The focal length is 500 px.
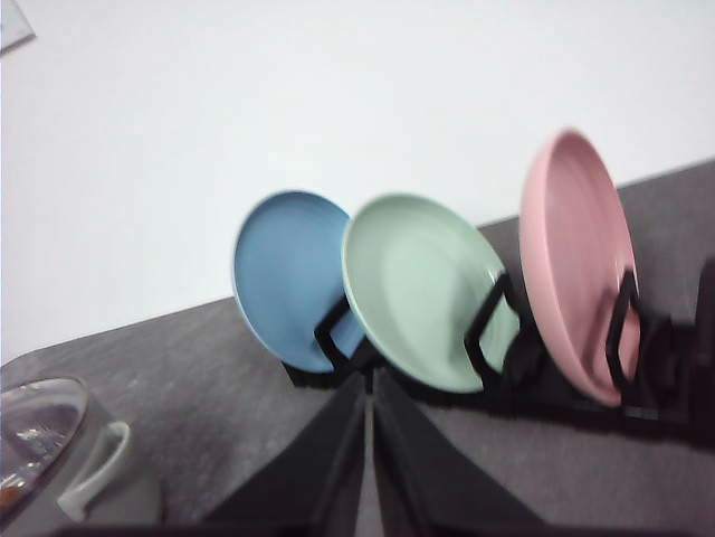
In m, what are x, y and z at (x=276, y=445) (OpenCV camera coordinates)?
(-0.090, 0.177, 0.502)

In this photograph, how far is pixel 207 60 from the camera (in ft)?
2.36

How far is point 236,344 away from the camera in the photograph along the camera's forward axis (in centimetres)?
72.2

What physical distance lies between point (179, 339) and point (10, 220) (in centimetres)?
38.4

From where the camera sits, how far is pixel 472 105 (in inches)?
27.48

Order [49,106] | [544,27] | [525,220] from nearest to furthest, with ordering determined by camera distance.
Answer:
[525,220] → [544,27] → [49,106]

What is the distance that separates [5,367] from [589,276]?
1.06 m

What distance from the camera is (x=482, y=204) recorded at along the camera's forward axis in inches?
29.99

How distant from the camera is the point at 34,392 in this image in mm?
476

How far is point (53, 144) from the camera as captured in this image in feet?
2.65

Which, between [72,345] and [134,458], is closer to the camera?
[134,458]

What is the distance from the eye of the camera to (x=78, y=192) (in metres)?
0.84

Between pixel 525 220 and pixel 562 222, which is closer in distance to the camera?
pixel 525 220

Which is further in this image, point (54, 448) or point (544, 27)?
point (544, 27)

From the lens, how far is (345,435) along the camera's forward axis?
0.301ft

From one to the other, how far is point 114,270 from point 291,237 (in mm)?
493

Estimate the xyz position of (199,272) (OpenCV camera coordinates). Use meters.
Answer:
(-0.292, 0.009, 0.882)

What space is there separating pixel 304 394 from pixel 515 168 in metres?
0.44

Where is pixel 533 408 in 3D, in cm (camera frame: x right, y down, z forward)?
(13.5, 11.5, 41.2)

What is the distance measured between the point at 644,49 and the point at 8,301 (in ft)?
3.71

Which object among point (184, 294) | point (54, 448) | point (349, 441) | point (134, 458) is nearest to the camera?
point (349, 441)

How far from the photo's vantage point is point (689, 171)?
68.5cm

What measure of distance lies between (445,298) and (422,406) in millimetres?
107
